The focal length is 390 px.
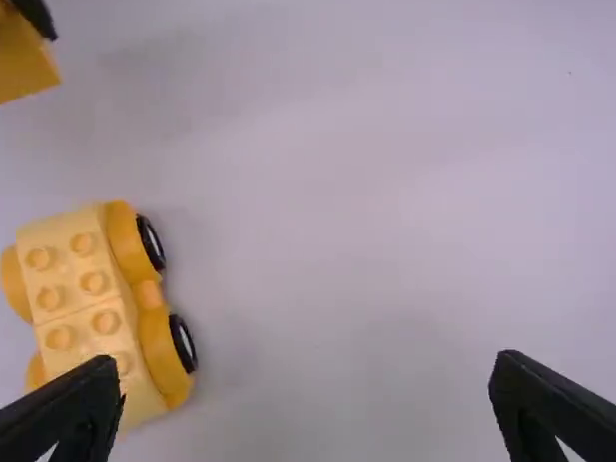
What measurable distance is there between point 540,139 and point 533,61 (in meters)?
0.057

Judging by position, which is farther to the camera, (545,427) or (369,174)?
(369,174)

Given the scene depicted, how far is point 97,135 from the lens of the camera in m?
0.207

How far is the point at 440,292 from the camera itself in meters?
0.206

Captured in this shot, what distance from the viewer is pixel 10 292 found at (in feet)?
0.503

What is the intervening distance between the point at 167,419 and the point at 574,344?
0.210 m

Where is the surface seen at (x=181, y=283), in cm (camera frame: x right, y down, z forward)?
(-6.3, 2.6, 19.3)

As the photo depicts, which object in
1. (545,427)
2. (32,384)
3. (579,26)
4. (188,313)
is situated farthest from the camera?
(579,26)

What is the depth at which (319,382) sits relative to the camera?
188mm

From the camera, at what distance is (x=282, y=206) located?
8.22 inches

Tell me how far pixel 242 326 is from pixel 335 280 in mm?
52

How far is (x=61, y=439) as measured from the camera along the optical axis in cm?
7.4

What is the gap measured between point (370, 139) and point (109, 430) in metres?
0.187

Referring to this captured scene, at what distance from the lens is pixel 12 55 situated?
0.480 ft

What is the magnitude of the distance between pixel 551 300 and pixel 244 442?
0.576 feet

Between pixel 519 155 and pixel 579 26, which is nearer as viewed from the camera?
pixel 519 155

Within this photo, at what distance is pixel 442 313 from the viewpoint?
20.3cm

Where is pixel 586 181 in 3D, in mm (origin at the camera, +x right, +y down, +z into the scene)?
(168, -30, 235)

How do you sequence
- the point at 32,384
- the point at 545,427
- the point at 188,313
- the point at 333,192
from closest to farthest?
the point at 545,427, the point at 32,384, the point at 188,313, the point at 333,192

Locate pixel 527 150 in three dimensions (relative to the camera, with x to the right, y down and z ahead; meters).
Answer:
(0.132, -0.049, 0.236)

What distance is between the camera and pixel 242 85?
0.225 metres

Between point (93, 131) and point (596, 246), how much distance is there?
0.288m
